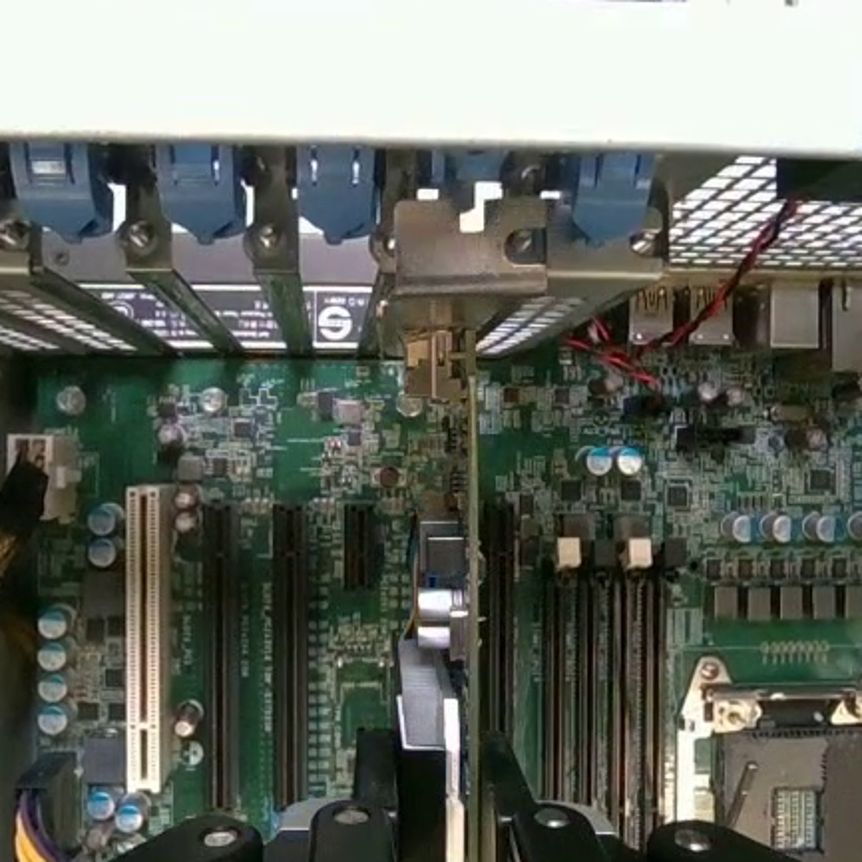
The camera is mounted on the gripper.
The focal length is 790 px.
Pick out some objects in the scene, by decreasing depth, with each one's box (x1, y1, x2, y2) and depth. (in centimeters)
1. black memory slot: [573, 573, 605, 804], 23.6 cm
2. black memory slot: [607, 577, 631, 840], 23.5 cm
3. black memory slot: [635, 575, 665, 840], 23.5 cm
4. black memory slot: [541, 561, 575, 800], 23.4 cm
5. black memory slot: [480, 502, 518, 735], 23.3 cm
6. black memory slot: [271, 504, 311, 808], 23.2 cm
7. black memory slot: [203, 504, 241, 810], 22.6 cm
8. red black wire: [565, 199, 800, 390], 22.1 cm
9. white PCI slot: [125, 486, 173, 792], 21.9 cm
10. blue plastic clip: [446, 149, 508, 183], 11.8 cm
11. blue plastic clip: [565, 153, 655, 247], 11.4 cm
12. blue plastic clip: [297, 145, 378, 245], 11.2 cm
13. blue plastic clip: [155, 143, 247, 245], 11.1 cm
14. blue plastic clip: [10, 143, 113, 241], 11.1 cm

